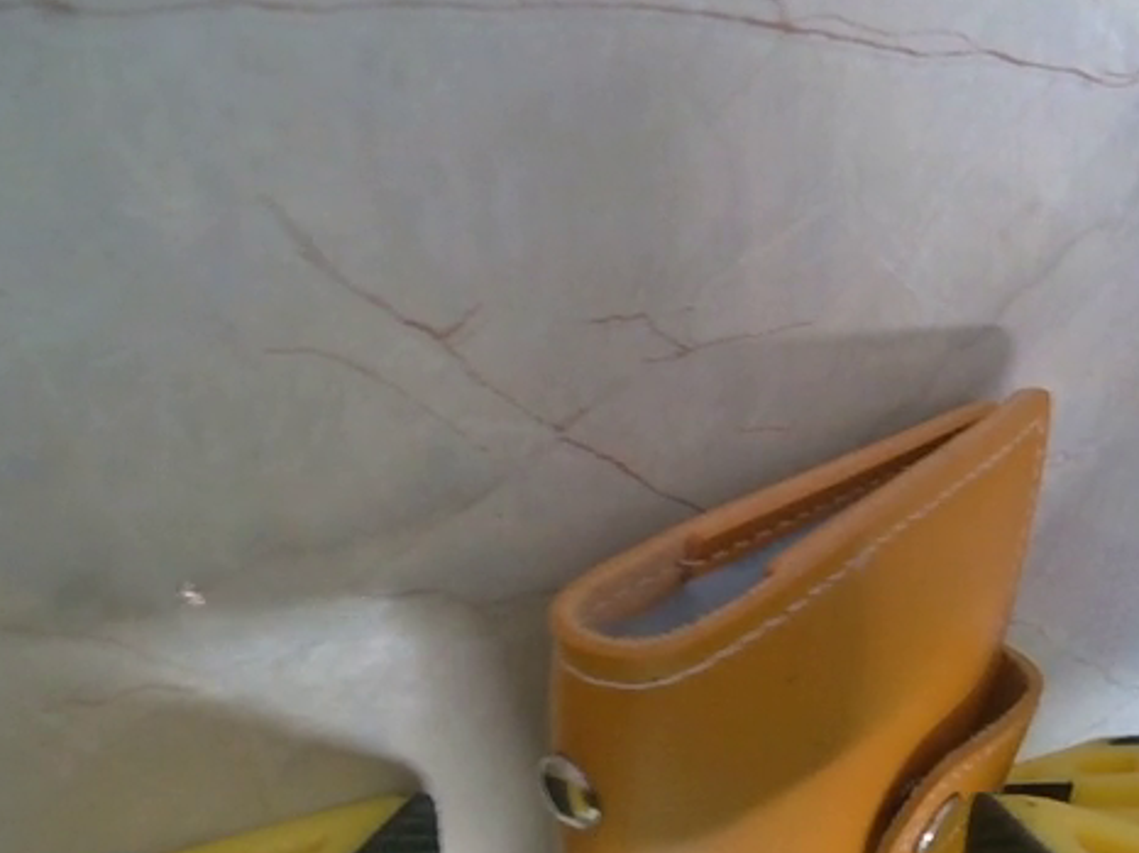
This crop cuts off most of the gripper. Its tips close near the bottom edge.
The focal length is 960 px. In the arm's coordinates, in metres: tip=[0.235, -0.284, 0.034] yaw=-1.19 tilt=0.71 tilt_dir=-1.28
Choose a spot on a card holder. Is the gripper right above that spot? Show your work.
Card holder: pixel (778, 773)
Spot straight below the gripper: (698, 845)
Gap right in the picture ≈ 0.009 m
Gap up in the picture ≈ 0.005 m
Picture right, in the arm's axes = (cos(yaw), sin(yaw)) = (cos(-1.19), sin(-1.19)) = (0.372, -0.928)
Picture up, in the arm's axes = (-sin(yaw), cos(yaw)) = (0.928, 0.372)
Move = gap right * picture right + gap up * picture up = 0.009 * (0.372, -0.928) + 0.005 * (0.928, 0.372) = (0.008, -0.006) m
Target = tip + move = (0.235, -0.284) + (0.008, -0.006) = (0.243, -0.290) m
Distance to move = sqrt(0.008^2 + (-0.006)^2) = 0.010 m
Lined up (within 0.02 m)? 0.010 < 0.02, so yes
